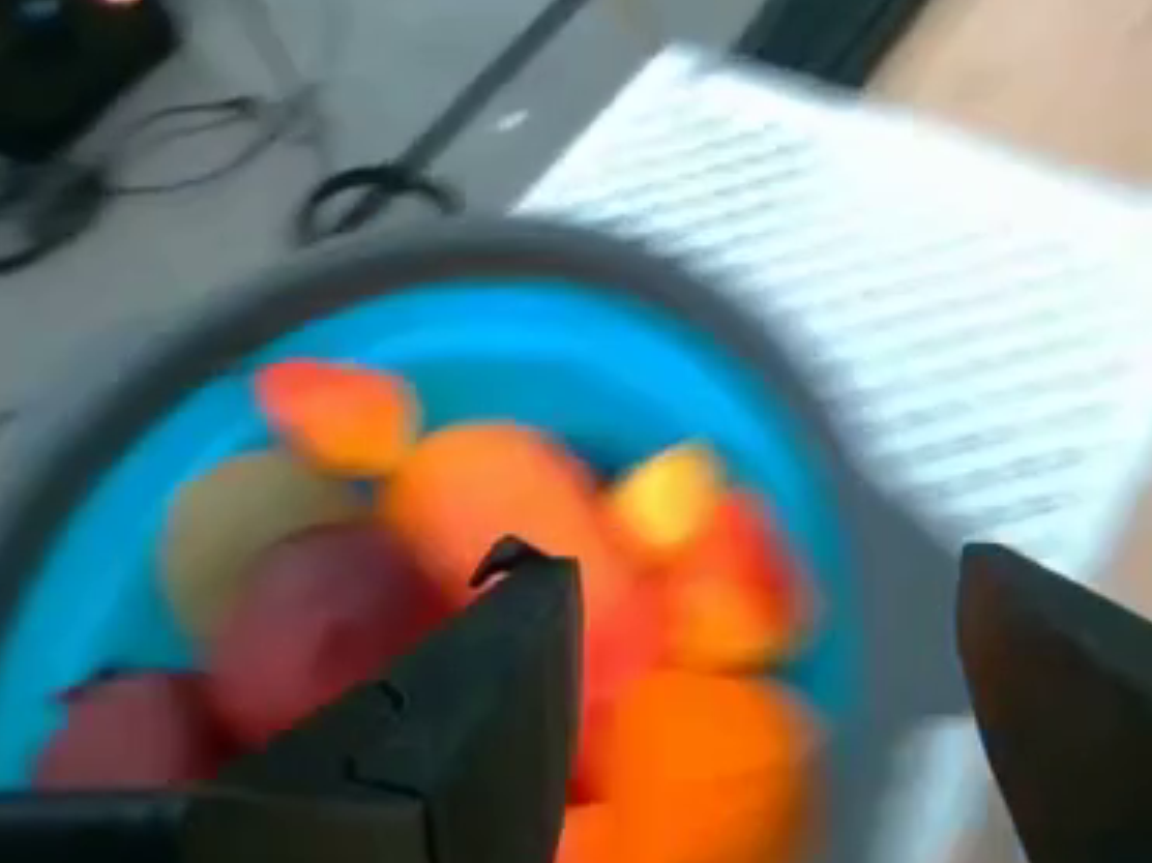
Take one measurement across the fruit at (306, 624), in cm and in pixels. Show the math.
True span ~ 4.3 cm
Edge pixels: (211, 701), (400, 550)
Apparent span = sqrt((400 - 211)**2 + (701 - 550)**2) = 242 px
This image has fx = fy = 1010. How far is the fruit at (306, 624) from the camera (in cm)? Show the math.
Depth = focal length * true span / apparent span = 1010 * 4.3 / 242 = 17.9 cm
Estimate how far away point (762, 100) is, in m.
0.36
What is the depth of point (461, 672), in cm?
7.5
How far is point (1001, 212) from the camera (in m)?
0.31
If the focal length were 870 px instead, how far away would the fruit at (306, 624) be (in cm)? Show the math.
Depth = focal length * true span / apparent span = 870 * 4.3 / 242 = 15.5 cm
